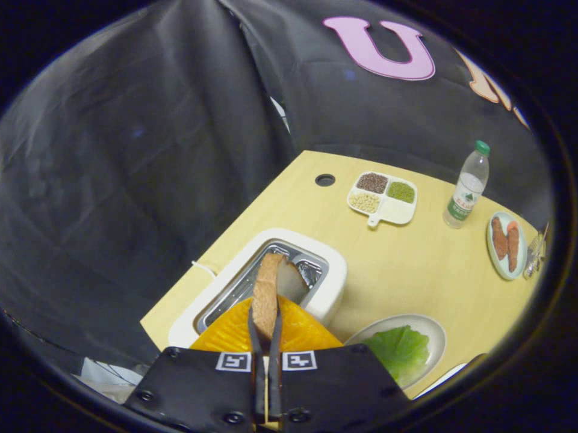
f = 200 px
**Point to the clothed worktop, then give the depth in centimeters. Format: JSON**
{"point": null, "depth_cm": null}

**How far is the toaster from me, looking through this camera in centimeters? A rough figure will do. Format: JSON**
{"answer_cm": 15}

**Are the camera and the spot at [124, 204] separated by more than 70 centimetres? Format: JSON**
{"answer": false}

